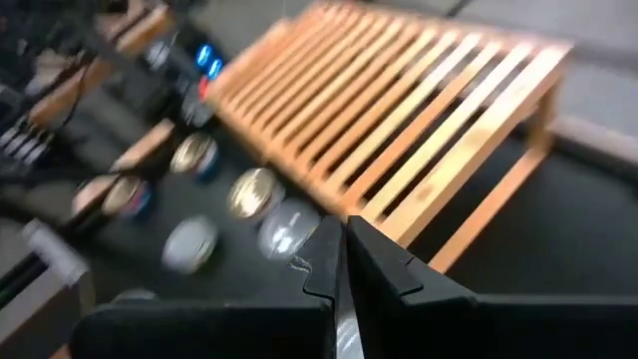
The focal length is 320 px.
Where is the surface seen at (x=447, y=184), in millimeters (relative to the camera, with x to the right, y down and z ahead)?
(111, 5, 276)

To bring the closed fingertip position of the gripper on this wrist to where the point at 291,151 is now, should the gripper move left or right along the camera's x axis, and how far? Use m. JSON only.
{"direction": "left", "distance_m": 0.037}

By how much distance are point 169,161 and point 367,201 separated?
548mm

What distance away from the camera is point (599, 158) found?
37.8cm

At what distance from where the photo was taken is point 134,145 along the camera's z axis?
74.7 centimetres

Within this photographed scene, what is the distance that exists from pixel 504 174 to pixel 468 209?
0.067 meters

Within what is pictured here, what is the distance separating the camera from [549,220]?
36.3 centimetres

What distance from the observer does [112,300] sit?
55.5 cm

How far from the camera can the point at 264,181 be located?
0.527 meters

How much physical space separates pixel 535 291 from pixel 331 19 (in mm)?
411

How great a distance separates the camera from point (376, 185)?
310mm

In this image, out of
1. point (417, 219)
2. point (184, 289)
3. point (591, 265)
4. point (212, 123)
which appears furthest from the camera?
point (212, 123)

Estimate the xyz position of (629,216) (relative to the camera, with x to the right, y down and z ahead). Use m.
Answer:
(0.328, 0.039, 0.337)

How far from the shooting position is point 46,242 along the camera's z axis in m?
0.668

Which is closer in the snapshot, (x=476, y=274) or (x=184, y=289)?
(x=476, y=274)

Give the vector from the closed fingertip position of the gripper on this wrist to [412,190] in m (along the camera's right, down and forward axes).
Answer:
(0.076, -0.008, 0.184)

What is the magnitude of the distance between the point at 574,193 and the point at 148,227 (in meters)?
0.672

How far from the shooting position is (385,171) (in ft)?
1.000

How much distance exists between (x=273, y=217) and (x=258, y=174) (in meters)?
0.083

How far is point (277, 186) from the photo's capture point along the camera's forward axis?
0.546m

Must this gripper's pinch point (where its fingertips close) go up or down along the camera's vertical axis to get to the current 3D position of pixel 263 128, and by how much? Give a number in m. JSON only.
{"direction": "up", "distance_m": 0.079}

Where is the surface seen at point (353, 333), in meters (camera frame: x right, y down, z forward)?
(0.042, 0.177, 0.371)

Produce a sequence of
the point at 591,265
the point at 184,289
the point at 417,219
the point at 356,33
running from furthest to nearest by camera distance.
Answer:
the point at 184,289 > the point at 356,33 > the point at 591,265 > the point at 417,219

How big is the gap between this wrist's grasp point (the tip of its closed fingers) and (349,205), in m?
0.192

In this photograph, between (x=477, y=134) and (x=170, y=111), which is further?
(x=170, y=111)

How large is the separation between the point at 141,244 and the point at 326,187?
458 mm
